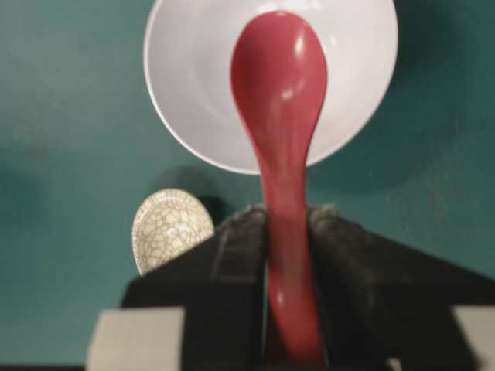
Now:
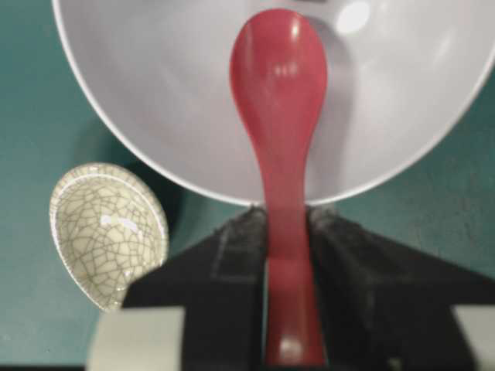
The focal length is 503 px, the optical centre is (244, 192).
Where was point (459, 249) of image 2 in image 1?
[440, 232]
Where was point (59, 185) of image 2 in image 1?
[140, 210]
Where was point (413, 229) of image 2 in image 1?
[401, 221]
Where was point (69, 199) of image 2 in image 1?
[146, 221]
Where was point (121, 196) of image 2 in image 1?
[182, 221]
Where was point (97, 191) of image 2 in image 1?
[165, 217]
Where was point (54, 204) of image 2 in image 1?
[136, 224]
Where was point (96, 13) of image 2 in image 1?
[168, 80]
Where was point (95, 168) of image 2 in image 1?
[164, 192]
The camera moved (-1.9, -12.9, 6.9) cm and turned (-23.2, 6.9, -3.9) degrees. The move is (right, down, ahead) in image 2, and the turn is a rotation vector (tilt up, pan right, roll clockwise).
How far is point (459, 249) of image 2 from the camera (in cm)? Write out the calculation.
Same point in image 1: (440, 232)
Lens distortion: small
Corrected for the turn = (440, 232) rotated by (23.2, -6.9, 3.9) degrees = (383, 36)
Shift in y = 36 - 249 = -213 px
Pixels from centre = 36 - 192 = -156 px
Depth = (focal length * move down - pixels from centre * move ahead) / shift = (503 * (-12.9) - (-156) * 6.9) / (-213) = (-6488.7 - (-1076.4)) / (-213) = -5412.3 / (-213) = 25.4 cm
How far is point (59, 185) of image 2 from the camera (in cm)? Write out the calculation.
Same point in image 1: (140, 210)
Lens distortion: small
Corrected for the turn = (140, 210) rotated by (23.2, -6.9, 3.9) degrees = (70, -16)
Shift in y = -16 - 185 = -201 px
Pixels from centre = -16 - 192 = -208 px
Depth = (focal length * move down - pixels from centre * move ahead) / shift = (503 * (-12.9) - (-208) * 6.9) / (-201) = (-6488.7 - (-1435.2)) / (-201) = -5053.5 / (-201) = 25.1 cm
